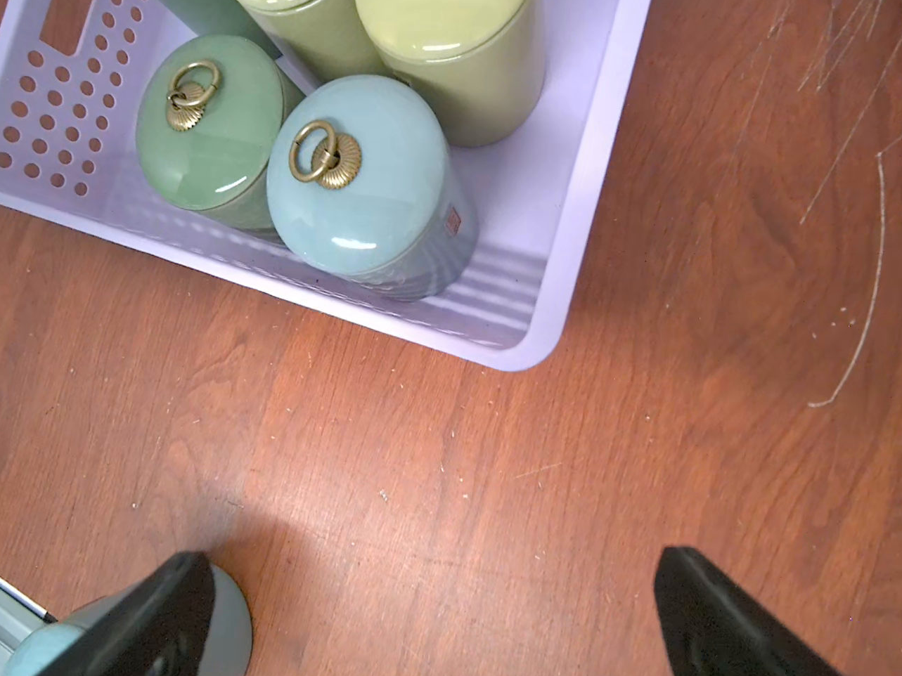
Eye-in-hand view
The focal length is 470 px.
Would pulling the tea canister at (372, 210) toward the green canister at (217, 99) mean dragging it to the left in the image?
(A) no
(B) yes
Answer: B
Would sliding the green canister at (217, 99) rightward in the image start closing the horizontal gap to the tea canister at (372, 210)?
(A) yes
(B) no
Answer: A
